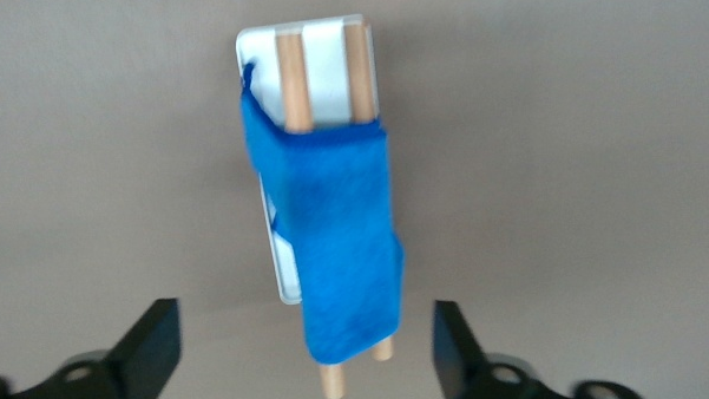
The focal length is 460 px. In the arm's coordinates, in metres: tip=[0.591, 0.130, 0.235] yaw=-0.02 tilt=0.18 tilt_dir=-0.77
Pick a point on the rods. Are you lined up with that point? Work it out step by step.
Rods: pixel (294, 87)
Spot straight below the gripper: (292, 222)
Gap right in the image ≈ 0.003 m
Gap up in the image ≈ 0.081 m
Image right, in the arm's axes = (cos(yaw), sin(yaw)) = (cos(-0.02), sin(-0.02)) = (1.000, -0.020)
Image up, in the arm's axes = (-sin(yaw), cos(yaw)) = (0.020, 1.000)
Move = gap right × image right + gap up × image up = 0.003 × (1.000, -0.020) + 0.081 × (0.020, 1.000) = (0.005, 0.081) m
Goal = tip + move = (0.591, 0.130) + (0.005, 0.081) = (0.596, 0.211) m
Distance to move = √(0.005² + 0.081²) = 0.081 m
Lined up (within 0.02 m)? 0.081 ≥ 0.02, so no
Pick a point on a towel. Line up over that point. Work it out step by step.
Towel: pixel (332, 226)
Spot straight below the gripper: (292, 222)
Gap right in the image ≈ 0.024 m
Gap up in the image ≈ -0.004 m
Image right, in the arm's axes = (cos(yaw), sin(yaw)) = (cos(-0.02), sin(-0.02)) = (1.000, -0.020)
Image up, in the arm's axes = (-sin(yaw), cos(yaw)) = (0.020, 1.000)
Move = gap right × image right + gap up × image up = 0.024 × (1.000, -0.020) + (-0.004) × (0.020, 1.000) = (0.024, -0.004) m
Goal = tip + move = (0.591, 0.130) + (0.024, -0.004) = (0.615, 0.126) m
Distance to move = √(0.024² + (-0.004)²) = 0.024 m
Lined up already (within 0.02 m)? 0.024 ≥ 0.02, so no
